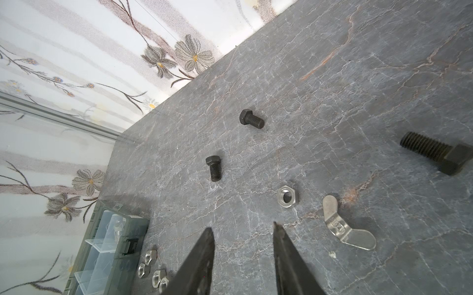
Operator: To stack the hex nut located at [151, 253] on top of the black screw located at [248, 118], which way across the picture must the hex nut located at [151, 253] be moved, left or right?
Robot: Right.
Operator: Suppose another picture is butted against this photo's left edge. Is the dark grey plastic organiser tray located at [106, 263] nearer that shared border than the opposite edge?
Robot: Yes.
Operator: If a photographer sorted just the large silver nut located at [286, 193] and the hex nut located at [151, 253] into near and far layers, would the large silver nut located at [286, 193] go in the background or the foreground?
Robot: The foreground.
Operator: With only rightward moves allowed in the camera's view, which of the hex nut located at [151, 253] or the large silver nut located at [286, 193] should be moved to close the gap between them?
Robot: The hex nut.
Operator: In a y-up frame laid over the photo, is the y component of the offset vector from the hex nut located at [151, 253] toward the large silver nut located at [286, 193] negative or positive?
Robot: Positive.
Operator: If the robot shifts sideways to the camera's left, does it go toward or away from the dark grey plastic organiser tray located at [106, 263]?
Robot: Toward.
